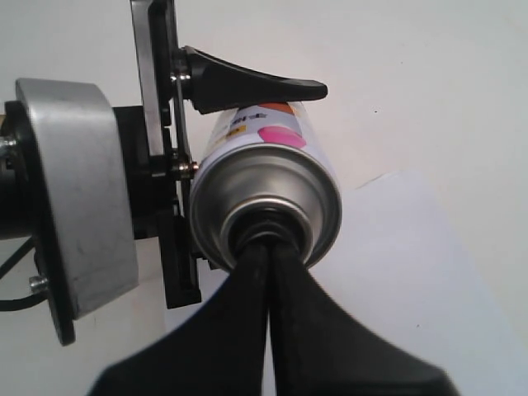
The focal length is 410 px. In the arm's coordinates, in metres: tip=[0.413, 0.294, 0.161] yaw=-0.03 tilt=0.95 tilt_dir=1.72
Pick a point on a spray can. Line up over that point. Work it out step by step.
Spray can: pixel (280, 176)
Spot straight below the gripper: (323, 378)
Gap right in the image ≈ 0.004 m
Gap up in the image ≈ 0.045 m
Image right, in the arm's axes = (cos(yaw), sin(yaw)) = (cos(-0.03), sin(-0.03)) = (1.000, -0.030)
Image up, in the arm's axes = (-sin(yaw), cos(yaw)) = (0.030, 1.000)
Move = gap right * image right + gap up * image up = 0.004 * (1.000, -0.030) + 0.045 * (0.030, 1.000) = (0.005, 0.045) m
New position = tip + move = (0.413, 0.294) + (0.005, 0.045) = (0.418, 0.339) m
Length of the move = sqrt(0.005^2 + 0.045^2) = 0.045 m
Lined up before moving (within 0.02 m)? 0.045 >= 0.02, so no
